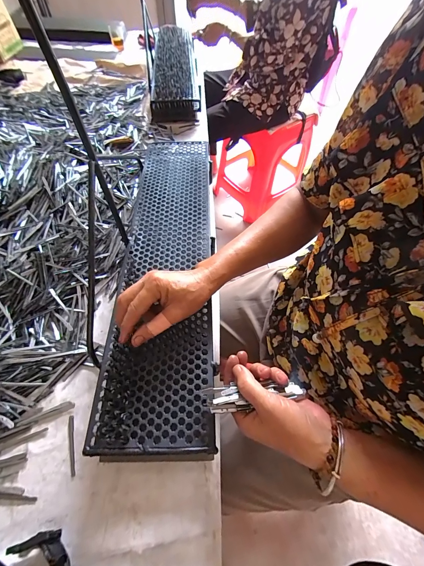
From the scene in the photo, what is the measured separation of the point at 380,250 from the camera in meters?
0.232

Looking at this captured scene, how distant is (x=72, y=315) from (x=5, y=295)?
0.359 ft

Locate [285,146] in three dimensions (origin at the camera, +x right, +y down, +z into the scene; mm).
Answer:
(322, -604, 1086)

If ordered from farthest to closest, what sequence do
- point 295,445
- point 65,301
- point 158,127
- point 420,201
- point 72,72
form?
1. point 72,72
2. point 158,127
3. point 65,301
4. point 295,445
5. point 420,201

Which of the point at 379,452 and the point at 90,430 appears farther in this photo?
the point at 90,430

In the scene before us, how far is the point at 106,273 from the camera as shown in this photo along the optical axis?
18.57 inches

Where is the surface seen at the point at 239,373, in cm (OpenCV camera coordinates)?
(3.1, 9.9, 29.4)

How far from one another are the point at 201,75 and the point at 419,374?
4.952ft

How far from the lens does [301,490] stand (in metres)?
0.372

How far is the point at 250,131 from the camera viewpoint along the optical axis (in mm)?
1000

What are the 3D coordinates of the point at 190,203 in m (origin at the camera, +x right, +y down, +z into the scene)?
(-0.043, -0.156, 0.484)

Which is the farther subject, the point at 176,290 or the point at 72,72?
the point at 72,72

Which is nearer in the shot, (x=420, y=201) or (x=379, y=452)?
(x=420, y=201)

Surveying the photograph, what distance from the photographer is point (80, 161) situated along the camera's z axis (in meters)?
0.581

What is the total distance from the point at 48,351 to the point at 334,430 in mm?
387

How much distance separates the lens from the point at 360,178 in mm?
241

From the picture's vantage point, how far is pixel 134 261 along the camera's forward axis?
41.1cm

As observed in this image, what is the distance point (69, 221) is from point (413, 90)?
528mm

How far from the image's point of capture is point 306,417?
0.852ft

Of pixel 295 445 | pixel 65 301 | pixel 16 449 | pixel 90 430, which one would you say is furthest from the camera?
pixel 65 301

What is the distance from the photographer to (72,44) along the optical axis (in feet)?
3.560

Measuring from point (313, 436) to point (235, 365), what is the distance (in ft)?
0.326

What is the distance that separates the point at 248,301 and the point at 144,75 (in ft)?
3.269
